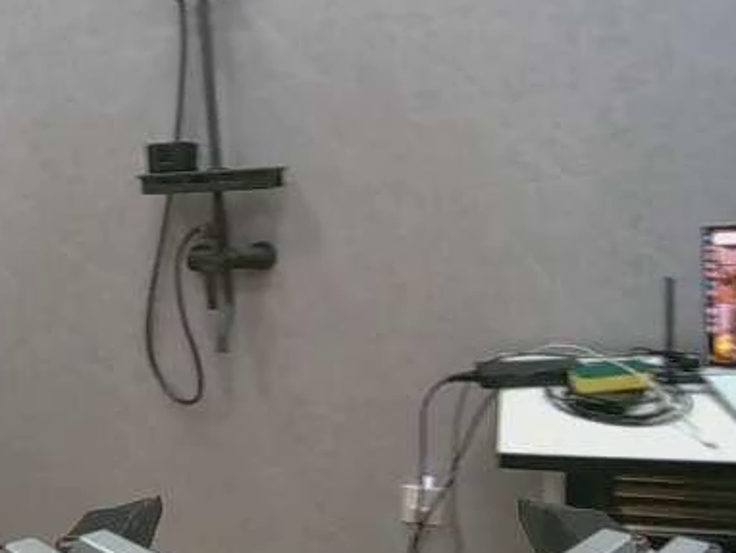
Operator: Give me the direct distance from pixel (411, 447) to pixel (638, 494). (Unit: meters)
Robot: about 0.62 m
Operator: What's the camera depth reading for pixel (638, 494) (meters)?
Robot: about 1.08 m
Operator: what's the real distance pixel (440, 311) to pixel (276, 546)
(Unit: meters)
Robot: about 0.69 m
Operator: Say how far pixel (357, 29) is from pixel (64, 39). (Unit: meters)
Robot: about 0.63 m
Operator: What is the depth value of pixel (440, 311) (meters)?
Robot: about 1.56 m
